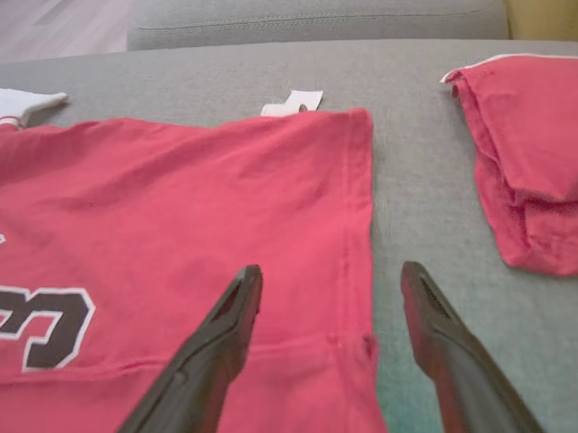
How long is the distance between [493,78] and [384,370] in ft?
0.572

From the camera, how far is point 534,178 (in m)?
0.160

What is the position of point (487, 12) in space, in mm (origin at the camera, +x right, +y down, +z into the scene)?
(257, -264, 439)

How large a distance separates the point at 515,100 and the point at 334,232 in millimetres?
126

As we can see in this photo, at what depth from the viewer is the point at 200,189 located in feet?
0.675

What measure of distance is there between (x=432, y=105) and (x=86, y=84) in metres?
0.296

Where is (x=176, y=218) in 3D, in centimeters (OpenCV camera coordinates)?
(-6.2, 0.1, 19.9)

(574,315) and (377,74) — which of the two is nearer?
(574,315)

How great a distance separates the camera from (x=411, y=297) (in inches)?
3.50

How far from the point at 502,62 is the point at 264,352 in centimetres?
21.7

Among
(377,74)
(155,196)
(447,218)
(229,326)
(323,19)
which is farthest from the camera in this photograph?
(323,19)

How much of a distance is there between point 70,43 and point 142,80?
1350 mm

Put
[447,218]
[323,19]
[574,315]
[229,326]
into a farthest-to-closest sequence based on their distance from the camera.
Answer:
[323,19]
[447,218]
[574,315]
[229,326]

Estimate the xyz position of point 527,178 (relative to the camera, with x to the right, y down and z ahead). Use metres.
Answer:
(0.118, -0.019, 0.161)

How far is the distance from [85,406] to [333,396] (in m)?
0.105

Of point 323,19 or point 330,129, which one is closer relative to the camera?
point 330,129

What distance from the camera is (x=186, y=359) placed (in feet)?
0.244

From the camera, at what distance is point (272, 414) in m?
0.128

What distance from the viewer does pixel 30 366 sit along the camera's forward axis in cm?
16.1

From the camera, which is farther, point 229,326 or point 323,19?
point 323,19

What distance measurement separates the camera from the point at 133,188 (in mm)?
216

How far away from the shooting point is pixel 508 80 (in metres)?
0.191

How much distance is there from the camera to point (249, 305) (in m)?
0.093
